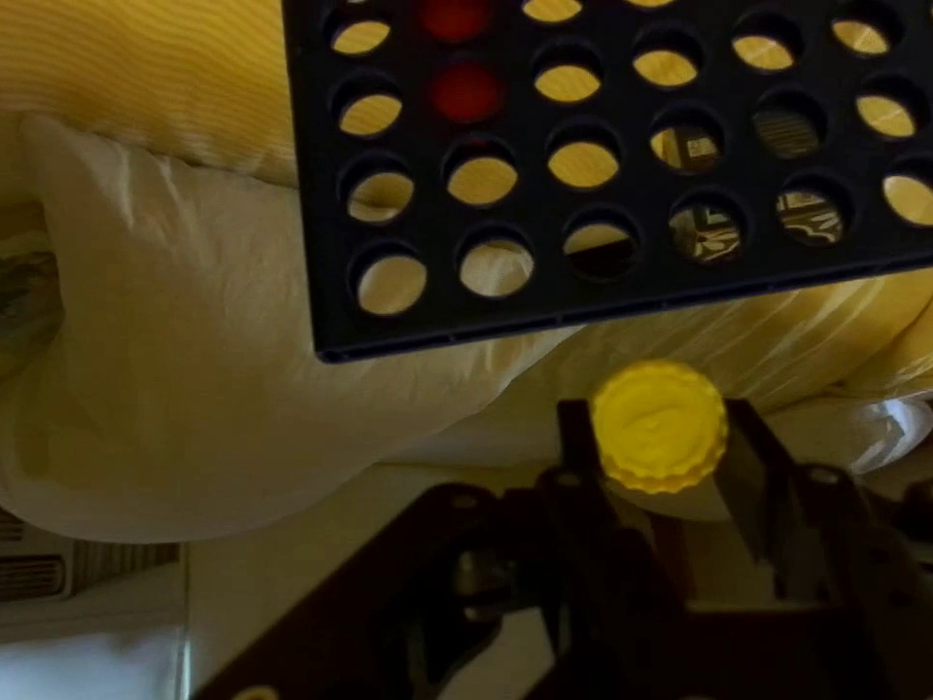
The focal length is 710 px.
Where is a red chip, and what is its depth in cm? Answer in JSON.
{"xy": [468, 90], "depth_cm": 24.1}
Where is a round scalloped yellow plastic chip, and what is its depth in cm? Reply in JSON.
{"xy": [658, 406], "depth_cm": 15.7}
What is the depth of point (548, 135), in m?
0.236
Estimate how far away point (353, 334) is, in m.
0.223
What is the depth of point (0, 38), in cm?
36.1
